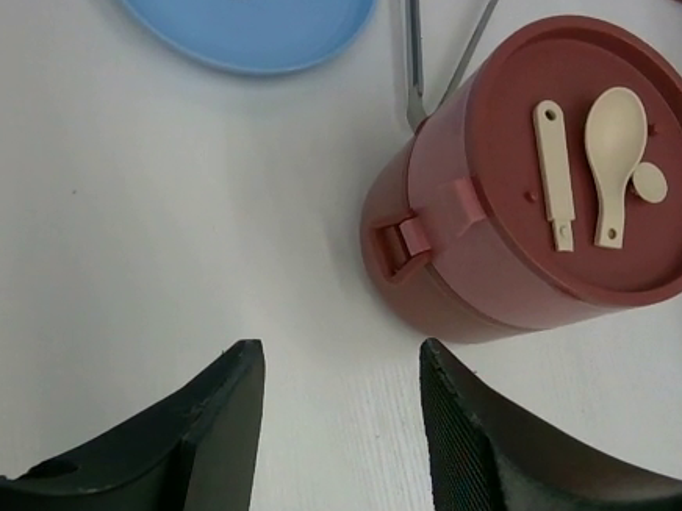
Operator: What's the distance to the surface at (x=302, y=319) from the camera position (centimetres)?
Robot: around 39.4 cm
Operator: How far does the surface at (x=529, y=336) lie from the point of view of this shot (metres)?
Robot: around 0.444 m
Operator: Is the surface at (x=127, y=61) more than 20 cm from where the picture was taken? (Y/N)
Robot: Y
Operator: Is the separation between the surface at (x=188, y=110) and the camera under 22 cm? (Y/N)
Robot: N
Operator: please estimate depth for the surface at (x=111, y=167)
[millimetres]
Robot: around 381 mm
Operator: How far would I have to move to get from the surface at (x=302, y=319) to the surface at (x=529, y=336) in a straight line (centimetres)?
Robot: around 17.0 cm
